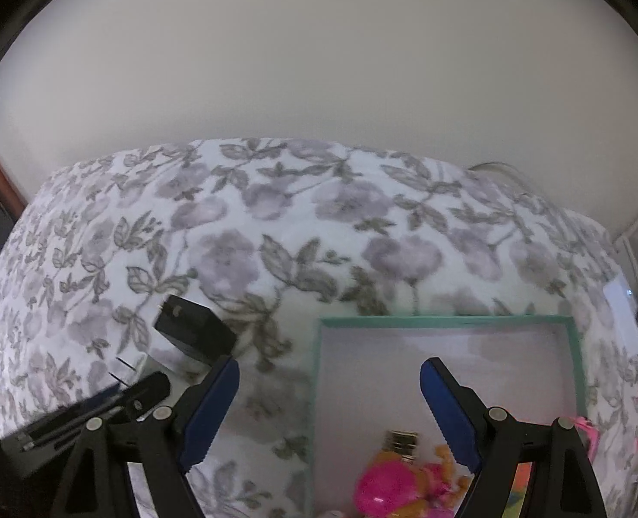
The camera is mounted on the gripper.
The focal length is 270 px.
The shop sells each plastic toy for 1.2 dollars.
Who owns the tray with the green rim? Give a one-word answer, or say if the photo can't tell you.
Unknown
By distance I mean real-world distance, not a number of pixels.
Straight-line distance, point column 469, row 104 to point column 156, row 167? Reply in plain English.
The straight-line distance between point column 469, row 104 and point column 156, row 167 is 43.1 cm.
Now find how far point column 375, row 468 is from the floral blanket seen at column 279, row 223. Reply in plain English.
The direct distance between the floral blanket seen at column 279, row 223 and point column 375, row 468 works out to 21.1 cm.
Tell me the distance from the camera to point column 156, row 167. Reply in plain English.
The camera sees point column 156, row 167 at a depth of 32.3 cm.
What distance separates point column 505, row 364 from point column 347, row 388? Reply in plain English.
The direct distance between point column 505, row 364 and point column 347, row 388 works out to 13.4 cm.
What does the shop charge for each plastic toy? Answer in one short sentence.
The shop charges 1.2 dollars for each plastic toy.
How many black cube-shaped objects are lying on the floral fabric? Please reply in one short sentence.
There is one black cube-shaped object on the fabric.
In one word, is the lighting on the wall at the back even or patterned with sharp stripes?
Even
